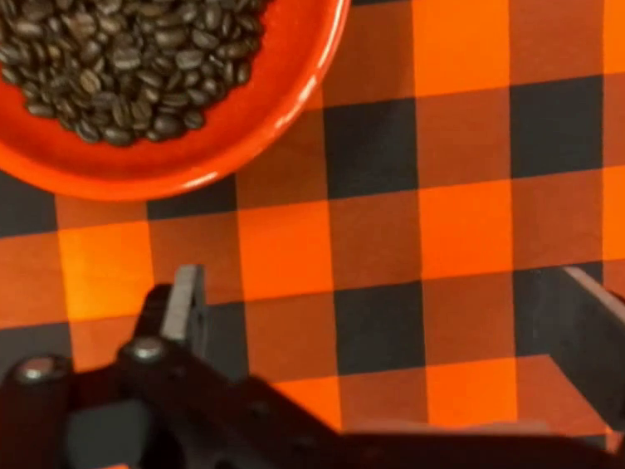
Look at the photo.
Depth reading at point (72,263)?
267 millimetres
Could you work out the distance between point (306,3) and point (285,124)?
50 millimetres
Of the two, point (285,124) and point (169,349), which one is farther back?
point (285,124)
Estimate the camera's range to point (432,142).
272 millimetres
How distant is point (403,191) from point (432,142)?
24 millimetres
distance camera point (403,191)
275 millimetres
Which is closest to the camera between point (567,368) and point (306,3)?
point (567,368)
how far is point (169,349) from point (567,368) in real life
98 millimetres
